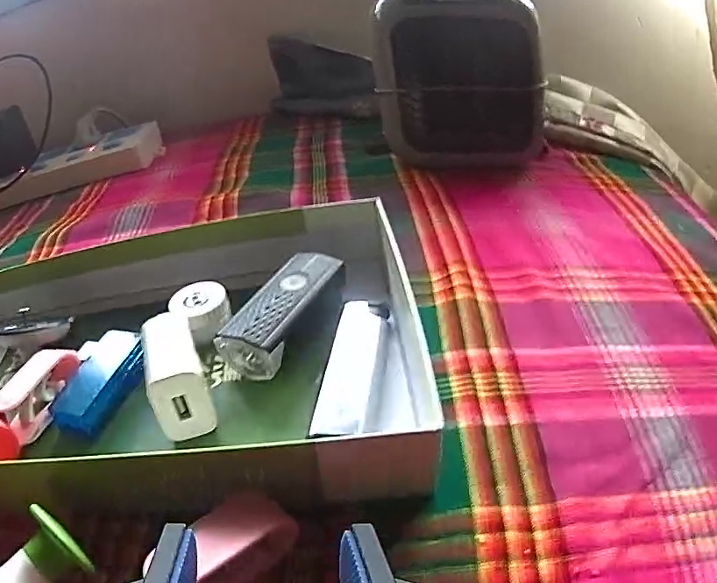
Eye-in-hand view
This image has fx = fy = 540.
What's the 3D distance the black torch near 280,311 to the grey heater near 456,79? 22.1 centimeters
Estimate, in the real 3D scene, the distance from the spot at 661,74 to the spot at 453,471. 55.4 centimeters
Which lies at the greater depth: the grey heater near 456,79 or the shallow green box near 143,471? The grey heater
